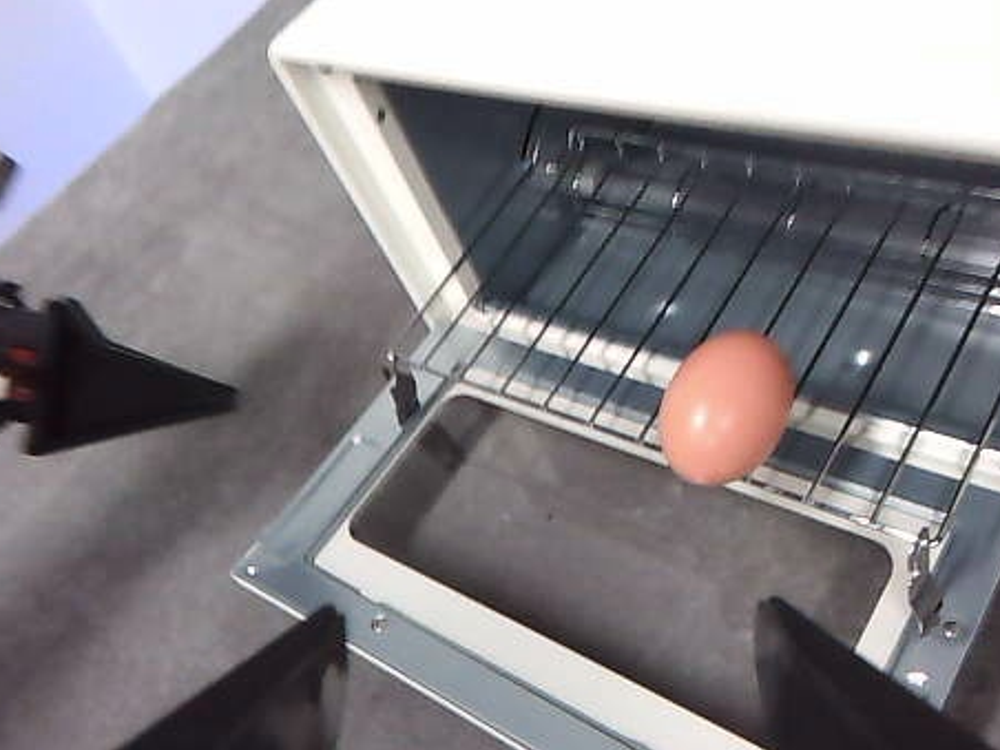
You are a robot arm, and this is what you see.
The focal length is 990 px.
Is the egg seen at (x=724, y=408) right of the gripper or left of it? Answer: right
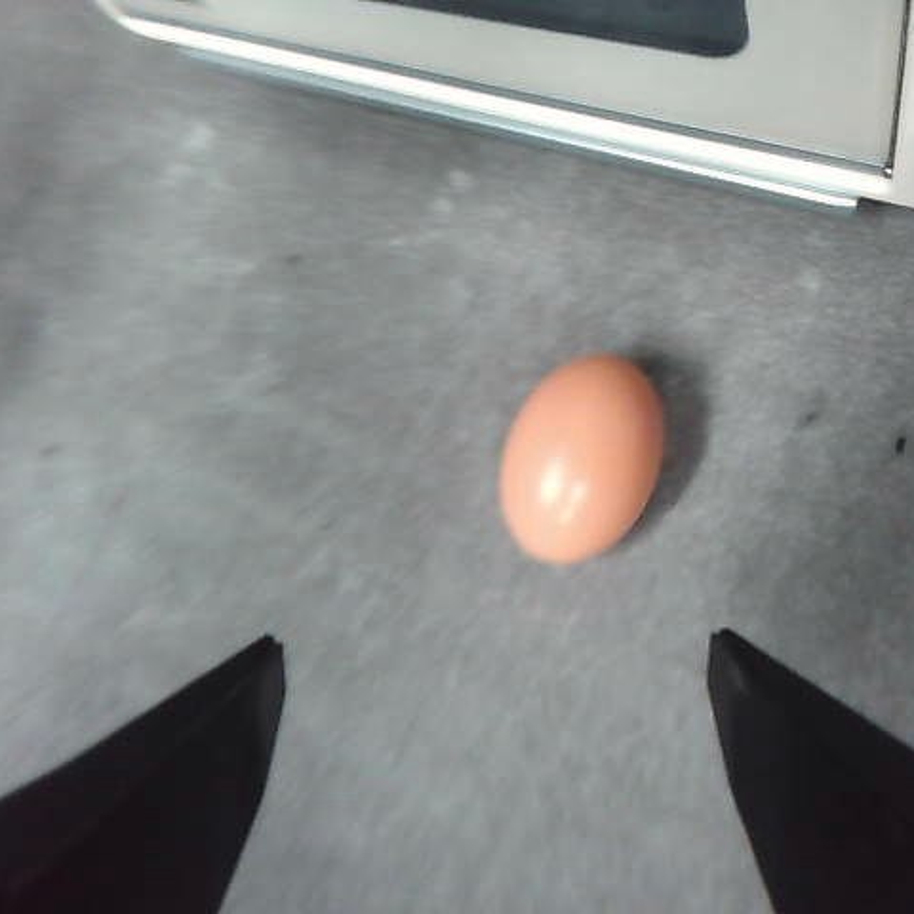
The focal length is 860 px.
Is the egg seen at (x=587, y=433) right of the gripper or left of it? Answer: right
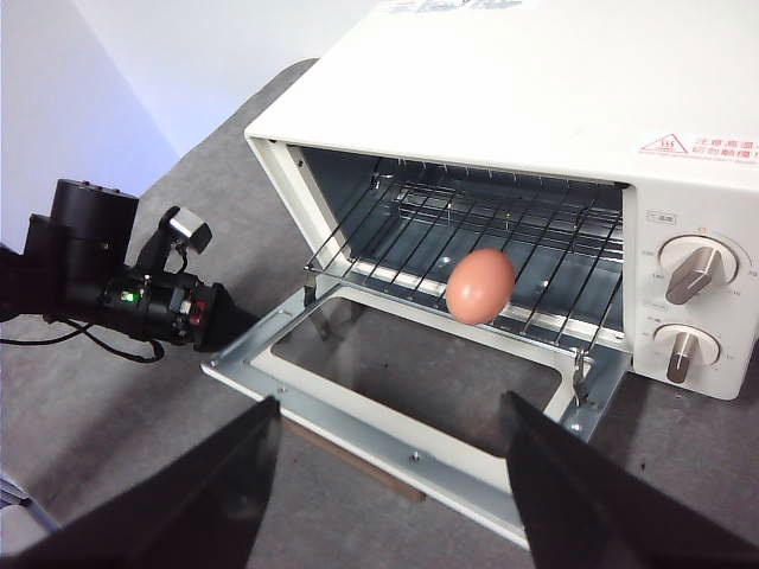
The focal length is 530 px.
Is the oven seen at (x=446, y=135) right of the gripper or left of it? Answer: right
